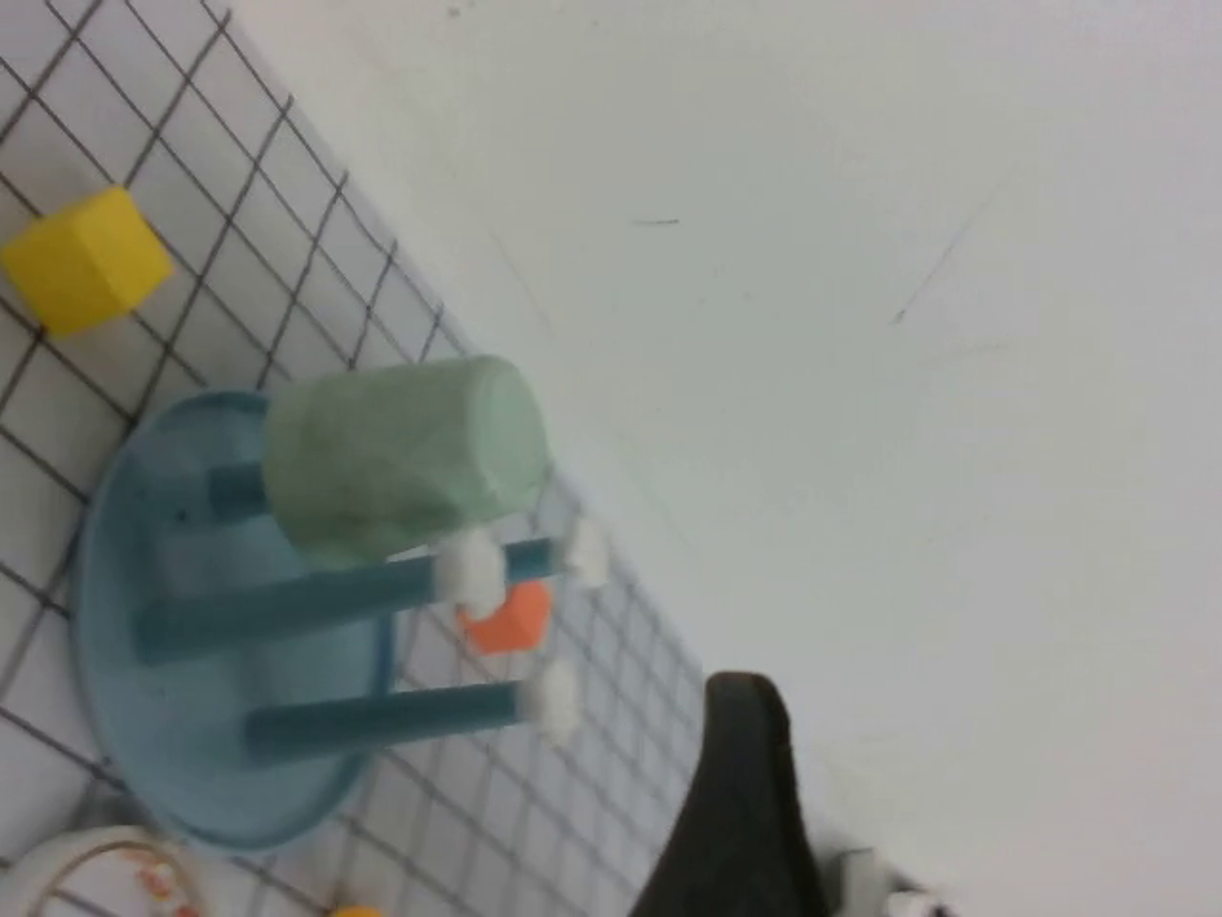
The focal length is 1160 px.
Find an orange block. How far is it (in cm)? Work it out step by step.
Pixel: (516, 629)
Edge pixels: (471, 638), (550, 605)
Size in the image = √((550 - 471)² + (638 - 605)²) = 86 px
Physical size ≈ 5.6 cm
Depth = focal length · physical size / size in the image = 1160 · 5.6 / 86 = 75.5 cm
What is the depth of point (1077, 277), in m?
0.663
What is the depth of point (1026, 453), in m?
0.768
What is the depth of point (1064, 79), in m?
0.575
